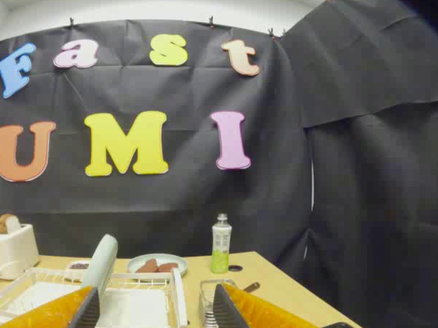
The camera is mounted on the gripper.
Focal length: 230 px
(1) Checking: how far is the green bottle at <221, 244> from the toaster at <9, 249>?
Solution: Straight line: 25.4 inches.
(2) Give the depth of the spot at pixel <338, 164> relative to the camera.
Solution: It's about 37.6 inches away.
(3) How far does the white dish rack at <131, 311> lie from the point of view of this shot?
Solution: It's roughly 14.7 inches from the lens.
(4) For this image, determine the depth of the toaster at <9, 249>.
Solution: About 16.2 inches from the camera.
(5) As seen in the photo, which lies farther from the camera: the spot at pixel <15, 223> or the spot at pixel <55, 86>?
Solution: The spot at pixel <55, 86> is further away.
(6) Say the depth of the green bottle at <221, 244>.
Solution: Its depth is about 26.1 inches.
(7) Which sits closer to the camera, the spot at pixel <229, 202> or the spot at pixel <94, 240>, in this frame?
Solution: I'd say the spot at pixel <94, 240>.
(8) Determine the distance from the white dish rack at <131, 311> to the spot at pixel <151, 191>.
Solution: Approximately 22.8 inches.
